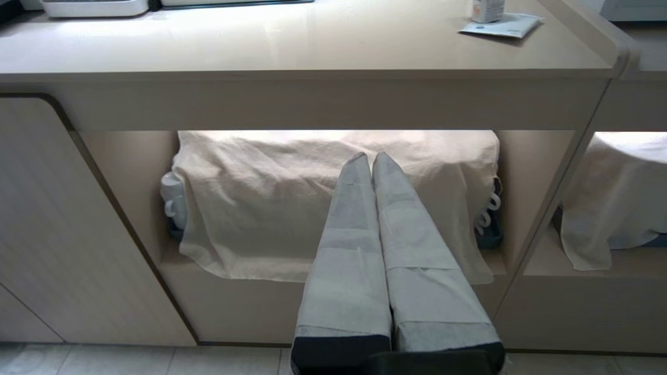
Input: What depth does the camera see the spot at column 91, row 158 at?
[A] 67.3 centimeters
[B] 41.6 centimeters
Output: [A]
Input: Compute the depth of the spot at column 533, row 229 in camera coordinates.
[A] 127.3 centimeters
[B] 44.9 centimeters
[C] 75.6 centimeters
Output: [C]
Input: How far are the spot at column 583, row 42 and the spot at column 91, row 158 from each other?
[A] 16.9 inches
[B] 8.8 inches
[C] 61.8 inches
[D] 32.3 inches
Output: [D]
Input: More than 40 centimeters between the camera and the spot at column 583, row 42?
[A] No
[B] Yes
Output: [B]
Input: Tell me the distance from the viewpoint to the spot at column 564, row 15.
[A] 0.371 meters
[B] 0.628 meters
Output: [B]
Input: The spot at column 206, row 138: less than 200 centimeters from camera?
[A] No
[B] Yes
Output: [B]
